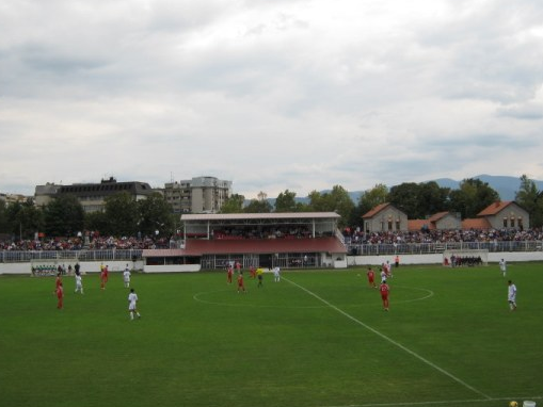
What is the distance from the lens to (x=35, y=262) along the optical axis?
72073mm

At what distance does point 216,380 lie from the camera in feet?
59.1

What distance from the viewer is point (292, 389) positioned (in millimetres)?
16981

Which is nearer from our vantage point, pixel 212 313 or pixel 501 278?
pixel 212 313

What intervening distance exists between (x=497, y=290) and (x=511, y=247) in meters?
39.6

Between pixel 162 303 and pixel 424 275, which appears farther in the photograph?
pixel 424 275

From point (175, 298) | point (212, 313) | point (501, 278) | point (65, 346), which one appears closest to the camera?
point (65, 346)

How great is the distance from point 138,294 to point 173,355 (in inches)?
908

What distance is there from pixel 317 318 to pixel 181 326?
6651mm

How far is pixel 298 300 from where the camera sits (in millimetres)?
37767

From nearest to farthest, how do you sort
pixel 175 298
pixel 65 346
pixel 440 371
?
pixel 440 371 → pixel 65 346 → pixel 175 298

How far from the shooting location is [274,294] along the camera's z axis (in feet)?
138

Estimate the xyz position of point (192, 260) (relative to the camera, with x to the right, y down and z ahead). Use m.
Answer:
(-9.75, 7.07, 75.78)

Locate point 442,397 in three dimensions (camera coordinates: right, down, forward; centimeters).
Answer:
(445, 507, 1599)

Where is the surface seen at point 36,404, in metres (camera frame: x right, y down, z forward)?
(-6.08, 5.21, 15.92)

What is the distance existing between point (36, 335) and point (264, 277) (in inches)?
1377

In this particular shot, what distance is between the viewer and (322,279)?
54642 millimetres

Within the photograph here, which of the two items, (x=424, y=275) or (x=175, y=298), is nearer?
(x=175, y=298)

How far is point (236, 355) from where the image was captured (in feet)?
70.2

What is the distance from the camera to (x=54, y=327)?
28248mm

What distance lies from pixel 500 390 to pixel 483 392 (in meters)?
0.52

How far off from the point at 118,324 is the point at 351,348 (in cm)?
1227

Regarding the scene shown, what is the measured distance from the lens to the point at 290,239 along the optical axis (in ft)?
259
